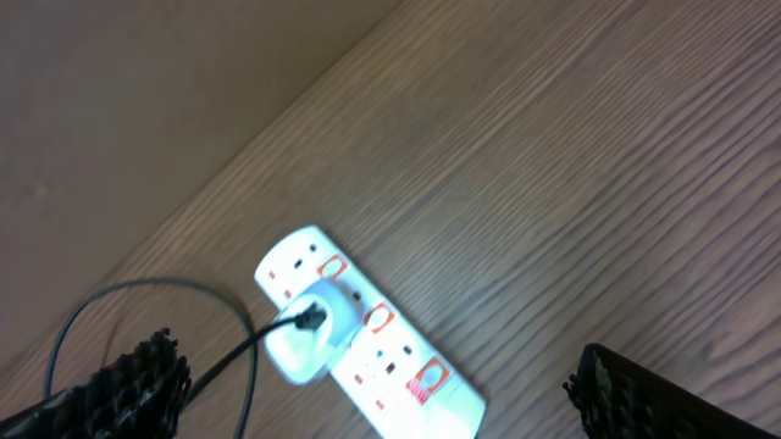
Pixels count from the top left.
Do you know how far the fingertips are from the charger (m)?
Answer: 0.191 m.
